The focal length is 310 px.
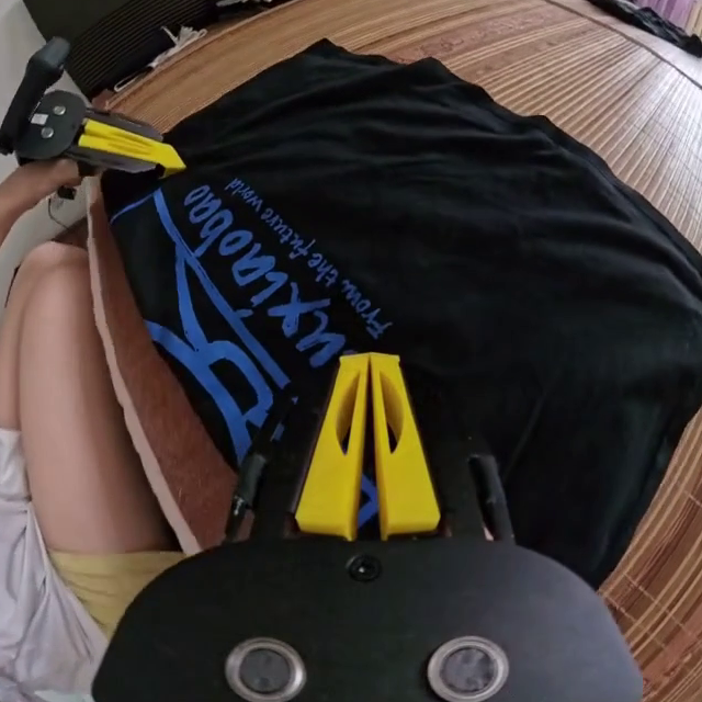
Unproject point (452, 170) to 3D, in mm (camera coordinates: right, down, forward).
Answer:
(68, -122, 181)

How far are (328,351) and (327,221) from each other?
3.41 inches

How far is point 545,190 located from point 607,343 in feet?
0.359

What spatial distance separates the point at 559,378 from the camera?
5.24 inches

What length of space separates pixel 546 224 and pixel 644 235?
2.94 inches

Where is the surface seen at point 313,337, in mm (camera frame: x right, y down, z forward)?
(-21, -7, 169)

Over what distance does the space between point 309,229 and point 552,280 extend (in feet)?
0.500

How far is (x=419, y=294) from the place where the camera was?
0.162 meters

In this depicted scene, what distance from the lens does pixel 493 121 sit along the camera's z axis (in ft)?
0.615

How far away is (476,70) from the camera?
0.743 feet

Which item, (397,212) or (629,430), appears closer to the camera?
(629,430)

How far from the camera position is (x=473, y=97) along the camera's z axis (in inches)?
7.90

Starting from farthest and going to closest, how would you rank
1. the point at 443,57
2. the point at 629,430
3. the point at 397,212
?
the point at 443,57 > the point at 397,212 > the point at 629,430

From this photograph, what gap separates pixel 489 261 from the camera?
0.163 metres

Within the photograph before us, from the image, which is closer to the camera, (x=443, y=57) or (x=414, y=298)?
(x=414, y=298)

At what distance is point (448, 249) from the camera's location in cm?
16.8

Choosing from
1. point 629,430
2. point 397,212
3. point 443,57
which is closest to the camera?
point 629,430

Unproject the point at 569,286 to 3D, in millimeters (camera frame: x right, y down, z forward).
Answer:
(125, -34, 147)

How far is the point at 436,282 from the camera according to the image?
164 millimetres

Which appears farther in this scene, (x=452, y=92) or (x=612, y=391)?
(x=452, y=92)

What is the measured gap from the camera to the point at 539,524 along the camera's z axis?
0.121 meters

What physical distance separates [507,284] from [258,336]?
5.75 inches
